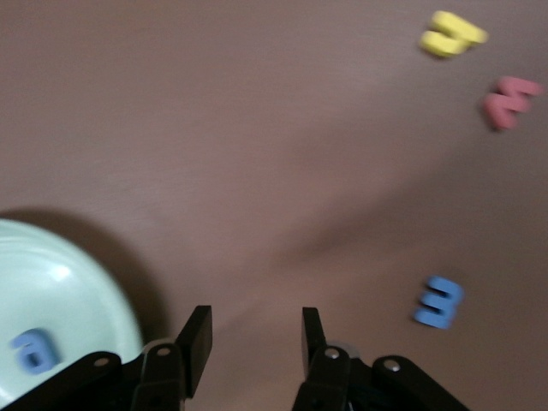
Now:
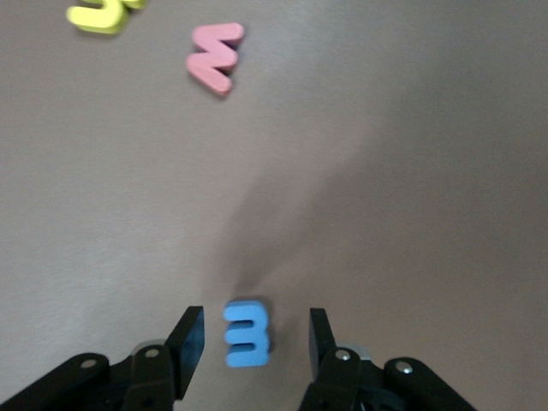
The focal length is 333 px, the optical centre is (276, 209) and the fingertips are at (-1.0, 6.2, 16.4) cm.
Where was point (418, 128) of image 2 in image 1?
out of view
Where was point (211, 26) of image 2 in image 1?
[520, 79]
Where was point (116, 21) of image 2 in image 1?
[456, 51]
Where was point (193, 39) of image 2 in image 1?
[503, 84]
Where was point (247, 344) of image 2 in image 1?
[437, 309]
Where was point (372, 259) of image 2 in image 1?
out of view
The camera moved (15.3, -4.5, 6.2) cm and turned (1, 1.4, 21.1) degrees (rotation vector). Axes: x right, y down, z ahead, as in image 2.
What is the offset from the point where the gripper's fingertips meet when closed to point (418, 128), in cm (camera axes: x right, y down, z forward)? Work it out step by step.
Match in image 1: out of view, so can't triangulate
Estimated depth: about 18.8 cm
Right of the camera = (x - centre x) * depth / focal length = (418 - 276) * 18.8 / 333 = 8.0 cm
Down from the camera = (y - centre y) * depth / focal length = (128 - 209) * 18.8 / 333 = -4.6 cm
From the fingertips = (right, down, depth) - fingertips = (8.0, -4.6, 18.8) - (-1.0, 6.2, 16.4) = (9.0, -10.8, 2.4) cm
Would closing now pinch that exact spot? no
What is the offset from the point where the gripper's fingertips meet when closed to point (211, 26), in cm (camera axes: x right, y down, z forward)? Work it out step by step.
Match in image 1: (520, 79)
Lens distortion: small
With the camera's turn undone = (520, 79) rotated by (-1, -1.4, -21.1) degrees = (446, 12)
Disparity in x = 446 - 211 = 235 px
Pixels from centre = 446 - 276 = 170 px
Depth = (focal length * move right - pixels from centre * move ahead) / disparity = (333 * 15.3 - 170 * 6.2) / 235 = (5094.9 - 1054) / 235 = 4040.9 / 235 = 17.2 cm
Right of the camera: about -3.4 cm
Down from the camera: about -9.6 cm
From the fingertips = (right, down, depth) - fingertips = (-3.4, -9.6, 17.2) - (-1.0, 6.2, 16.4) = (-2.4, -15.8, 0.8) cm
Would closing now pinch that exact spot? no
